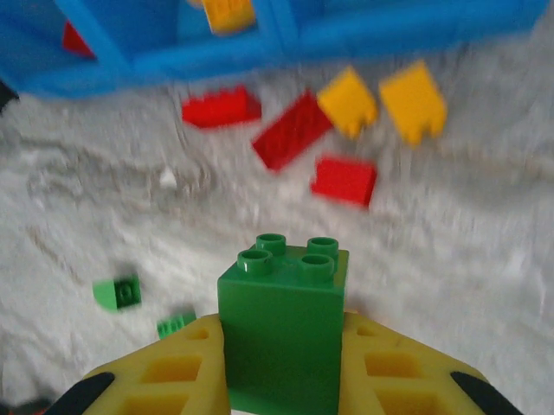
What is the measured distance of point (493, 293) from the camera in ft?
0.75

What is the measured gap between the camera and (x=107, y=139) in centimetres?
37.6

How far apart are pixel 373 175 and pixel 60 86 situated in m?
0.32

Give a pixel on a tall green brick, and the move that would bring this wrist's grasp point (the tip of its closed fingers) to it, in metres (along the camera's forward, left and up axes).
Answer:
(281, 320), offset (-0.013, 0.000, 0.009)

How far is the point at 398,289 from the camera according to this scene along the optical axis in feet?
0.83

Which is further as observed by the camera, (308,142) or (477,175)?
(308,142)

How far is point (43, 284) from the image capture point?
407 mm

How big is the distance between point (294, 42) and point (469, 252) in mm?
190

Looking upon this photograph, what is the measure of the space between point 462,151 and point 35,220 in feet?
1.55

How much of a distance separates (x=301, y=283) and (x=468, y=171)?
0.21m

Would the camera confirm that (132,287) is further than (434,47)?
Yes

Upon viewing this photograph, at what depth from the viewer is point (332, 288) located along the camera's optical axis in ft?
0.25

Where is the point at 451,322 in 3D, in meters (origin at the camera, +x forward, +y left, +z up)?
(0.238, -0.123, -0.082)

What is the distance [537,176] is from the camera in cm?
22.2

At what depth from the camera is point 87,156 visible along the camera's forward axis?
387 mm

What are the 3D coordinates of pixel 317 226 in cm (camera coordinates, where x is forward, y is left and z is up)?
(27.9, -3.2, -1.6)

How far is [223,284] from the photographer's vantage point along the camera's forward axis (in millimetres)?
83

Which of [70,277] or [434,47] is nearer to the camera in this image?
[434,47]
